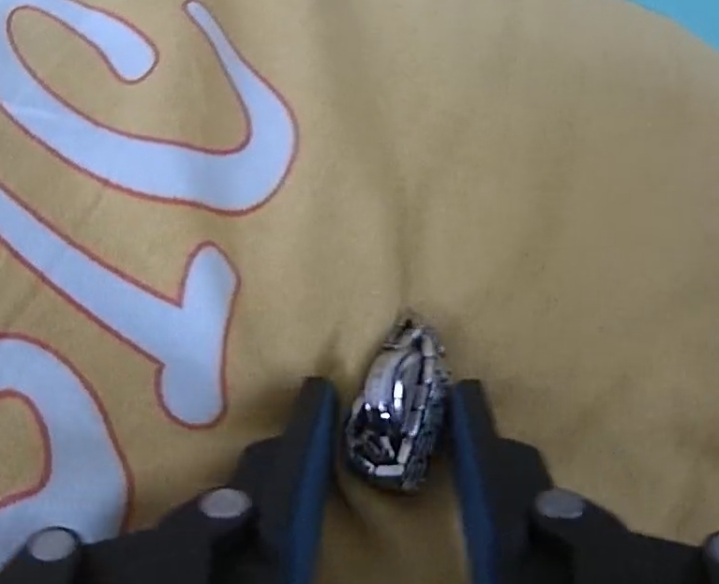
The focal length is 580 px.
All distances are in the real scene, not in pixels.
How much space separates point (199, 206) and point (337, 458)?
0.189ft

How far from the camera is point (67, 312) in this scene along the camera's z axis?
97mm

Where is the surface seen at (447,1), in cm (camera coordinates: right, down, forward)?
(2.9, -9.8, 17.5)

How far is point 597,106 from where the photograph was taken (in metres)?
0.163

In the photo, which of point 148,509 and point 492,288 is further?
point 492,288

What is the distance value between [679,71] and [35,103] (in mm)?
216

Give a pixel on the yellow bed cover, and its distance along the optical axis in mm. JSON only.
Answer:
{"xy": [496, 82], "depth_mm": 159}

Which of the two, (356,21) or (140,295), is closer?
(140,295)

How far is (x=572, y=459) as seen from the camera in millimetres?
111

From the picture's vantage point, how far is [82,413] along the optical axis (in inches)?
3.51

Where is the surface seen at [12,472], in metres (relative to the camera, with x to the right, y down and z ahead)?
(-0.058, 0.031, 0.080)

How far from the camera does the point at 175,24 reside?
0.455ft

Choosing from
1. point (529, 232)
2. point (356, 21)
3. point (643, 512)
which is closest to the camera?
point (643, 512)

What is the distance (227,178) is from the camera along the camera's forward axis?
4.77 inches

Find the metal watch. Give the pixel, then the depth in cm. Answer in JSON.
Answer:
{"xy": [396, 426], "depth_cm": 10.2}

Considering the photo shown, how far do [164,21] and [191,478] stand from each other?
0.117m

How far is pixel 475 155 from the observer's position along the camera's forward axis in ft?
0.474

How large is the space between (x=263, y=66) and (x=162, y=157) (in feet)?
0.131

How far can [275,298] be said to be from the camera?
11.2cm
